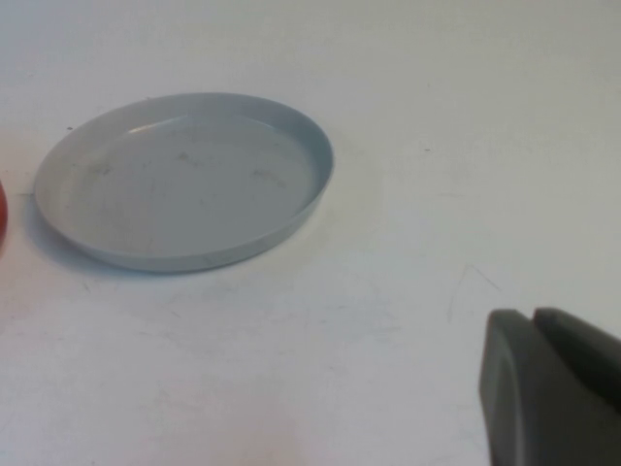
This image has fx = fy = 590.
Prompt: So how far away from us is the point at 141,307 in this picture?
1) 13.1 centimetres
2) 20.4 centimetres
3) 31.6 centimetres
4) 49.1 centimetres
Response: 3

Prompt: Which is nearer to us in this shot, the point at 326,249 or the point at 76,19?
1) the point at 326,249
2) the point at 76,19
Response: 1

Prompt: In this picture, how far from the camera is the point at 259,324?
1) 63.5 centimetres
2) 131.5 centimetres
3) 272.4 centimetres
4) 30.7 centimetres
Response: 4

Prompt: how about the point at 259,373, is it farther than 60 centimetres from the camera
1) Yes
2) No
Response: 2

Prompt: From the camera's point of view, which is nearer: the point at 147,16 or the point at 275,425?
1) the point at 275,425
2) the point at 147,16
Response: 1

